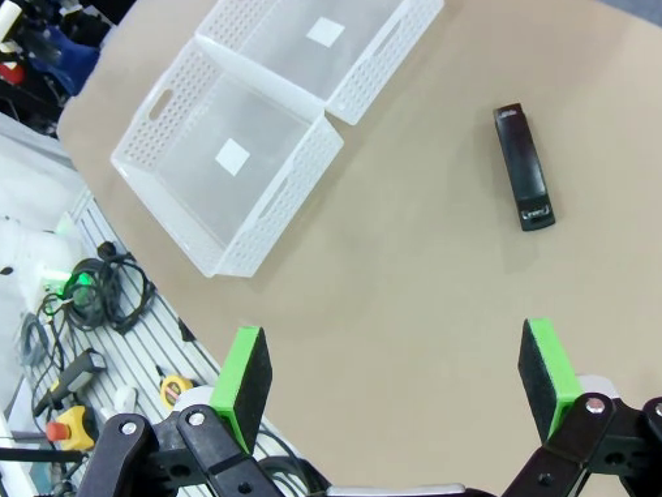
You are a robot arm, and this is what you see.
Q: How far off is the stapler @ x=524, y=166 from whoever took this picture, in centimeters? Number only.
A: 41
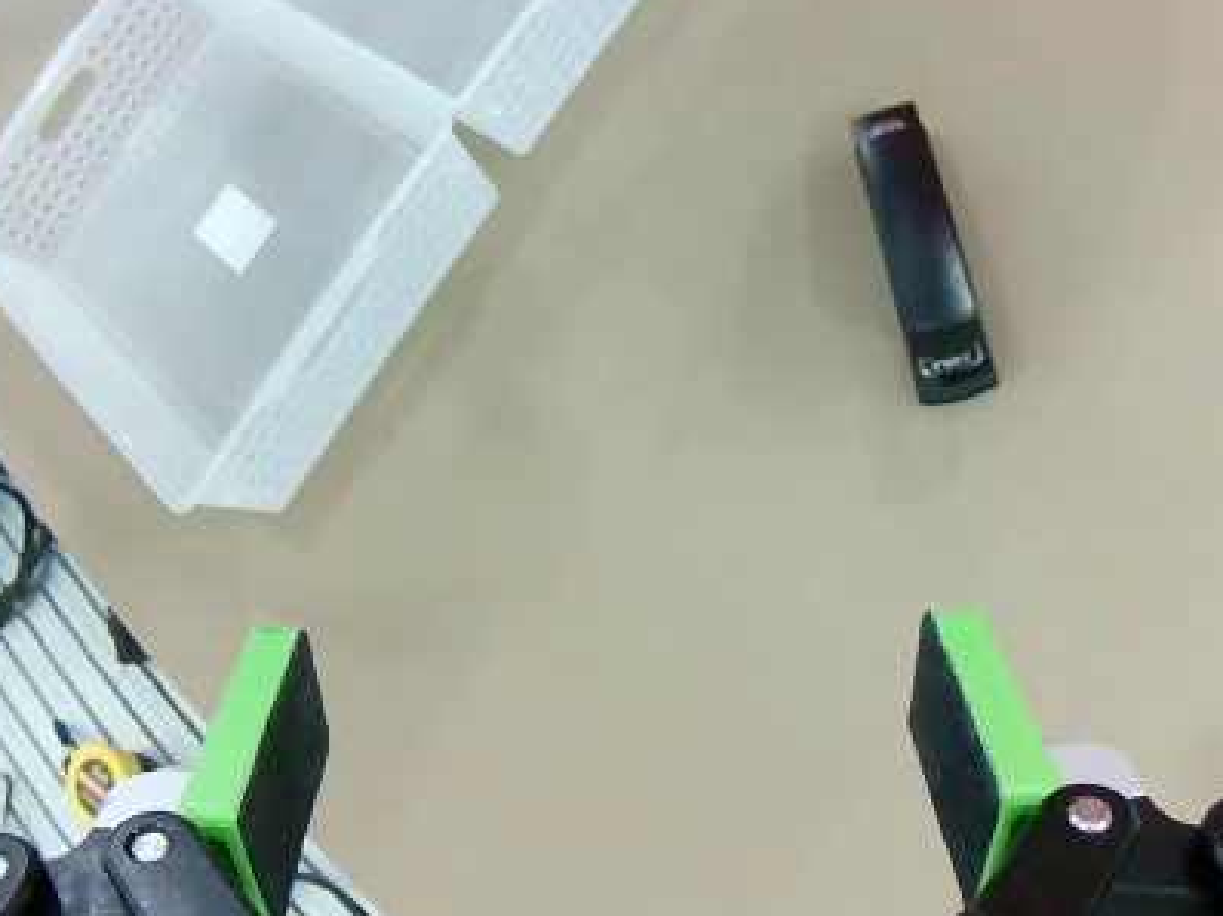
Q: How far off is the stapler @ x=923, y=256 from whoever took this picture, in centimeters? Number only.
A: 41
